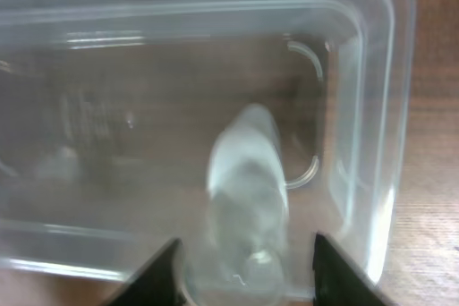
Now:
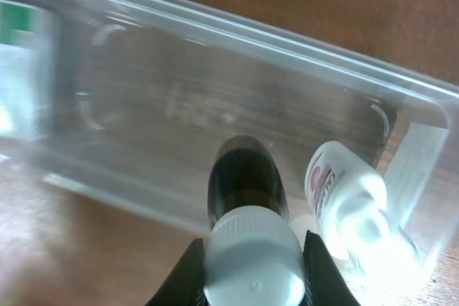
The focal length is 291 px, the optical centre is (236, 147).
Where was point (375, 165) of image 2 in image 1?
[320, 119]
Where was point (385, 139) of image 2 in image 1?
[321, 83]
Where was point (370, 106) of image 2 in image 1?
[288, 45]
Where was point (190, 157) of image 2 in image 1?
[108, 175]
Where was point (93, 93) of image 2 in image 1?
out of view
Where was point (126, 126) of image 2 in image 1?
[35, 161]
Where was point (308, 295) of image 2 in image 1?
on the gripper
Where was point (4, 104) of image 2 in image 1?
out of view
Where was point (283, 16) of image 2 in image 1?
out of view
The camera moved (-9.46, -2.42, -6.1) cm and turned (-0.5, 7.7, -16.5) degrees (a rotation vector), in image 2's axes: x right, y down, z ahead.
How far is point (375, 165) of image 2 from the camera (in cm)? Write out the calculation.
In image 1: (320, 119)
Lens distortion: small
Corrected for the turn = (320, 119) rotated by (0.5, -7.7, 16.5) degrees = (284, 136)
Shift in x = 284 − 375 = -91 px
Pixels from centre = 284 − 236 = 48 px
Depth = (focal length × move right − pixels from centre × move ahead) ÷ shift = (291 × (-9.46) − 48 × (-6.1)) ÷ (-91) = (-2752.86 − (-292.8)) ÷ (-91) = -2460.06 ÷ (-91) = 27.0 cm
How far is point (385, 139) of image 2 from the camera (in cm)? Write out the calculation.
In image 1: (321, 83)
Lens distortion: small
Corrected for the turn = (321, 83) rotated by (0.5, -7.7, 16.5) degrees = (295, 103)
Shift in x = 295 − 385 = -90 px
Pixels from centre = 295 − 236 = 59 px
Depth = (focal length × move right − pixels from centre × move ahead) ÷ shift = (291 × (-9.46) − 59 × (-6.1)) ÷ (-90) = (-2752.86 − (-359.9)) ÷ (-90) = -2392.96 ÷ (-90) = 26.6 cm
